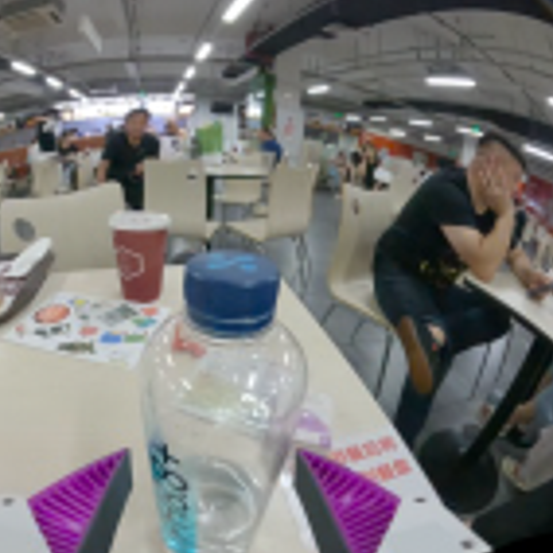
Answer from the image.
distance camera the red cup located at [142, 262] 18 in
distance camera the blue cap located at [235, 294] 4 in
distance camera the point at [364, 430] 12 in
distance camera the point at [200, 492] 4 in
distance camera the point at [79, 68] 207 in
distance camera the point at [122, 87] 245 in
